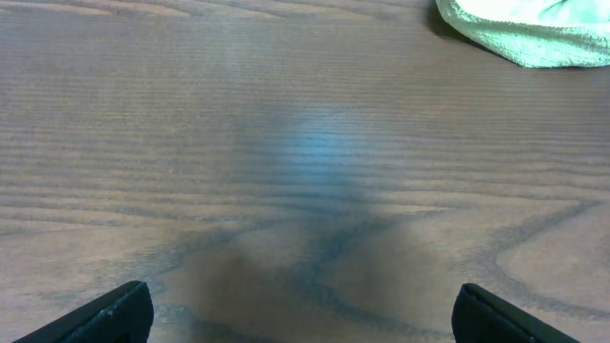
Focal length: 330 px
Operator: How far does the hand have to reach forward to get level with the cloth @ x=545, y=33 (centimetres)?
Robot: 24.1 cm
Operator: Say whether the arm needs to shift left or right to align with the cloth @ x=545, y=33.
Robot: right
